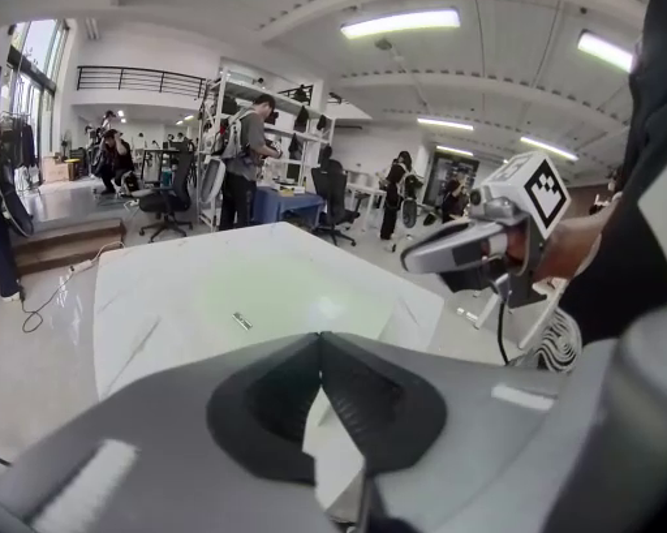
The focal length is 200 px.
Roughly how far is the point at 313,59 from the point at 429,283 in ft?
13.256

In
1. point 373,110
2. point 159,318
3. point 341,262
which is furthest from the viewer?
point 373,110

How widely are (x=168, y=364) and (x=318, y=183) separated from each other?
92.33 inches

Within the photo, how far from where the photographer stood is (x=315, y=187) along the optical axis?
2.322 m

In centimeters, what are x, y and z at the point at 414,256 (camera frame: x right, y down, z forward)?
(8.3, -0.9, 19.6)

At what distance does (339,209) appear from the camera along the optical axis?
233.8 centimetres

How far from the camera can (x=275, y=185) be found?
2100mm

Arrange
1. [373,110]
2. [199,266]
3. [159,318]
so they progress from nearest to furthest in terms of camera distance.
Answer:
1. [159,318]
2. [199,266]
3. [373,110]

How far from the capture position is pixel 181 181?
1693 mm

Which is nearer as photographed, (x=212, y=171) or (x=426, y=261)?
(x=426, y=261)

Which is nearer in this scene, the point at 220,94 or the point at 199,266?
the point at 199,266

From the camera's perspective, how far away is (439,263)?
0.619 ft

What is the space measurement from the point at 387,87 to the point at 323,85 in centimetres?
132.6

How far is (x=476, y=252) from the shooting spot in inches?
6.91

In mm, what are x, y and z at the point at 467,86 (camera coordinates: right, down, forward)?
(2129, -2605, 1948)

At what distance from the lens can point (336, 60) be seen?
2.293 metres

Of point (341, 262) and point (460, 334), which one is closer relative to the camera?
point (341, 262)

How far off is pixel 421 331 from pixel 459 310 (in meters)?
1.880

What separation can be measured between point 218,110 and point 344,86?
2.940m

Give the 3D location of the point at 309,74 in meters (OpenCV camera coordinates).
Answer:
(-0.360, -3.439, 2.545)

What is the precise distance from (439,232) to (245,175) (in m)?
1.830

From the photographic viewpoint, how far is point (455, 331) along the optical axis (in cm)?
161.0

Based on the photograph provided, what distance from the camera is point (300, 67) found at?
7.562 feet
